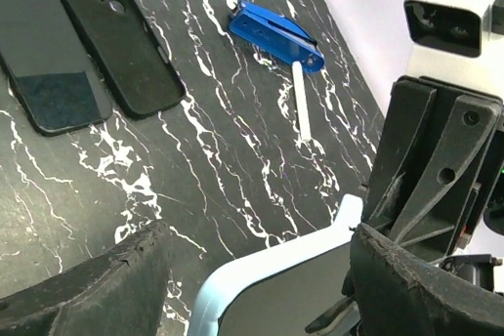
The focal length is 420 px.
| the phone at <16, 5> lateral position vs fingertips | 0.211 m to the left |
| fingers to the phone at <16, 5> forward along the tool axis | 0.259 m |
